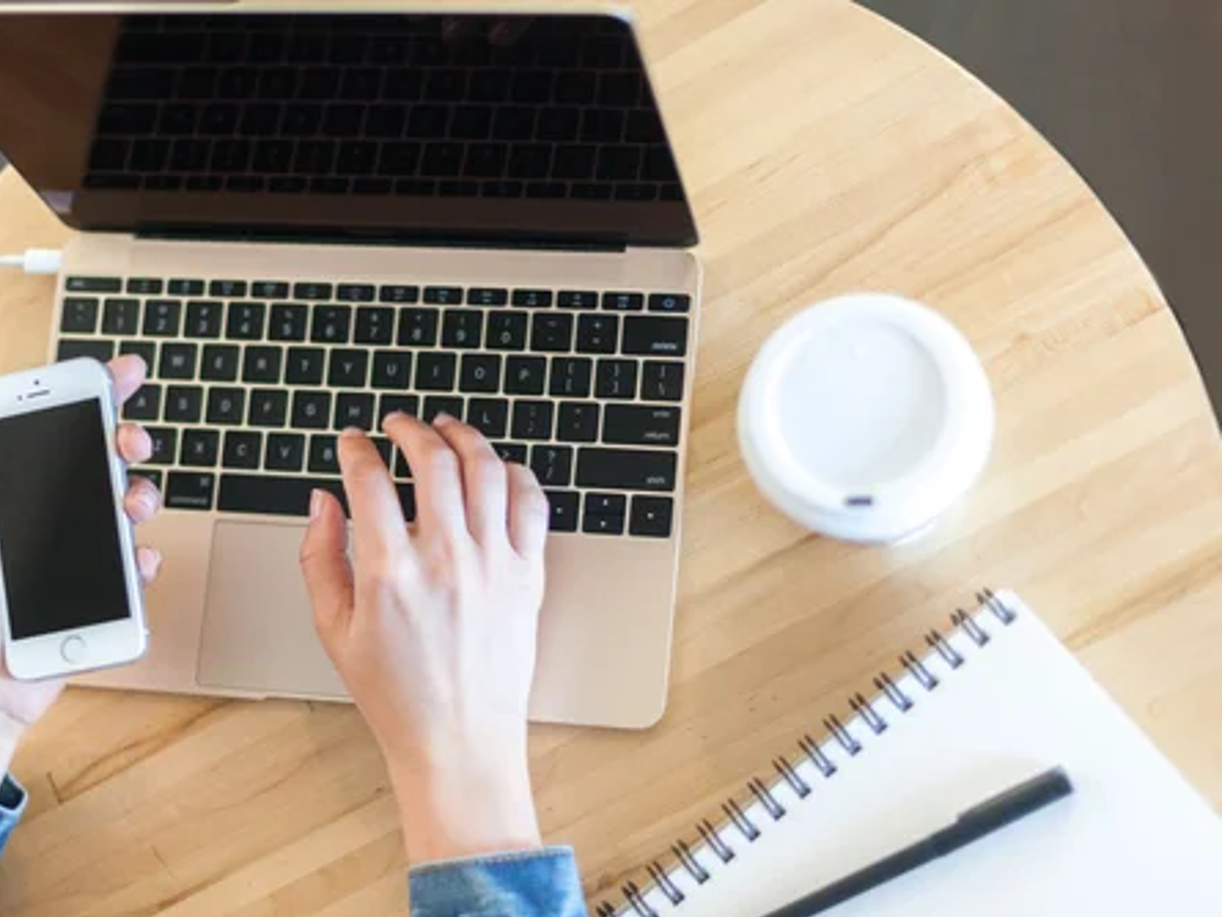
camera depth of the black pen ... 839 mm.
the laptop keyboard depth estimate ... 918 mm.
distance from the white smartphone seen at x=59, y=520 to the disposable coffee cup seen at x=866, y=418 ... 328 mm.
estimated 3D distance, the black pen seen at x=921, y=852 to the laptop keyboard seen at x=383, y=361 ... 293 mm.
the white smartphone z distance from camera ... 909 mm.
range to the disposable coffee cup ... 837 mm.
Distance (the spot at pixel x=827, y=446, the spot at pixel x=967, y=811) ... 150 mm.
